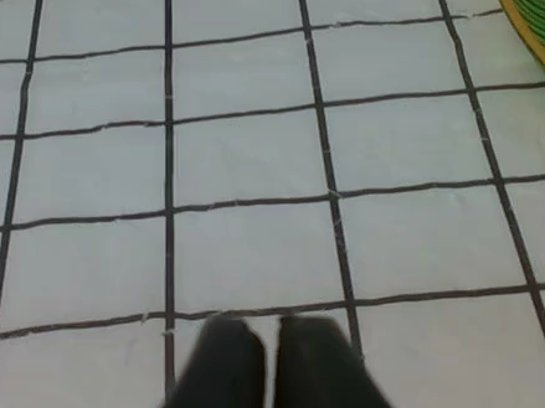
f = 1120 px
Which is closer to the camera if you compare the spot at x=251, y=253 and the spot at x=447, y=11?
the spot at x=251, y=253
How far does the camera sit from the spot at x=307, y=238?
31.0 cm
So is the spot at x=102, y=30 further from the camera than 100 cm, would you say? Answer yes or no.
no
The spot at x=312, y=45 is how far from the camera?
37.1 cm
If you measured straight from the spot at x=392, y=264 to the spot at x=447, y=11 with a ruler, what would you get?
11.5 cm
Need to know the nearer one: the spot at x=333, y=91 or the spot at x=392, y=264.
the spot at x=392, y=264
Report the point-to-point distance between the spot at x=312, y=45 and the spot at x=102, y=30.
7.4 cm
